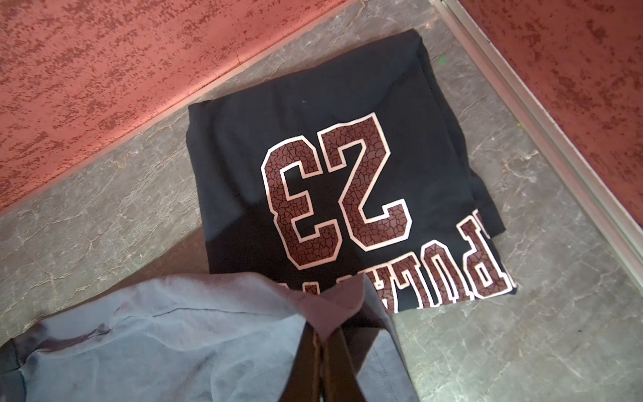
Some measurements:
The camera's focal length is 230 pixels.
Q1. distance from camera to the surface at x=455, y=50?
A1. It's roughly 23.7 cm from the lens.

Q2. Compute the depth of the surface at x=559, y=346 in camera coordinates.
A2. Estimated at 17.6 cm.

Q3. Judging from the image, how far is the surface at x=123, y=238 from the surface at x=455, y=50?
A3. Approximately 44.4 cm.

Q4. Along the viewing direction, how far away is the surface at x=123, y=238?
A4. 29.1 cm from the camera.

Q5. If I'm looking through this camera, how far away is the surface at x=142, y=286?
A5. Maybe 23.1 cm.

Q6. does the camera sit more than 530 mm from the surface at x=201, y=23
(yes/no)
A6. No.

